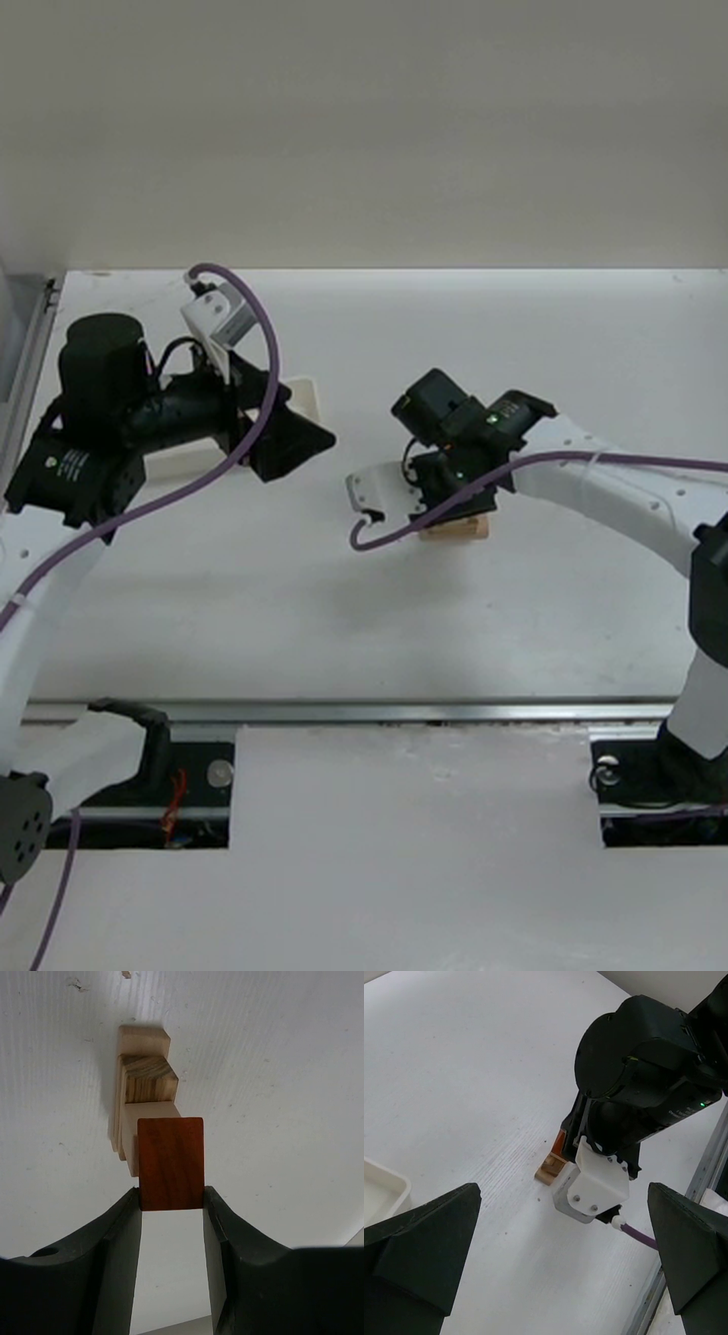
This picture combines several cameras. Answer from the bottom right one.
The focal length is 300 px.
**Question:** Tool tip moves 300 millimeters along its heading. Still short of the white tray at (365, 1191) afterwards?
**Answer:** No

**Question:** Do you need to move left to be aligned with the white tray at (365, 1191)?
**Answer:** Yes

